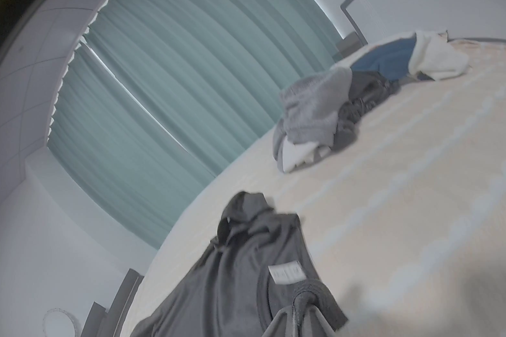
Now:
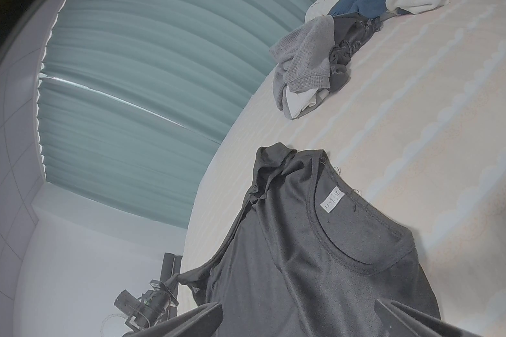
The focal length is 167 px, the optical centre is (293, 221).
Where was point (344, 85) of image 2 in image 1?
[349, 146]
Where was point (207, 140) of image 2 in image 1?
[204, 170]
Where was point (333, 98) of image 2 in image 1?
[334, 158]
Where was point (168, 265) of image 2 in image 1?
[129, 282]
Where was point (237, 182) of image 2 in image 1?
[211, 225]
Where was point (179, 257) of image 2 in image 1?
[141, 278]
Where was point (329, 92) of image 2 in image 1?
[331, 151]
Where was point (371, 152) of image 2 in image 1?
[372, 241]
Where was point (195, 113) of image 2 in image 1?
[199, 140]
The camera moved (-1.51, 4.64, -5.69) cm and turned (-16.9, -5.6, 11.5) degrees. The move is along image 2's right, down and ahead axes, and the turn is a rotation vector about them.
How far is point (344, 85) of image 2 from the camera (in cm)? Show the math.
Same point in image 1: (349, 146)
Lens distortion: too large to triangulate
Depth by eye ≈ 25.3 cm
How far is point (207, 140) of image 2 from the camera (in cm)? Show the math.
Same point in image 1: (204, 170)
Lens distortion: too large to triangulate
Depth by eye ≈ 146.6 cm
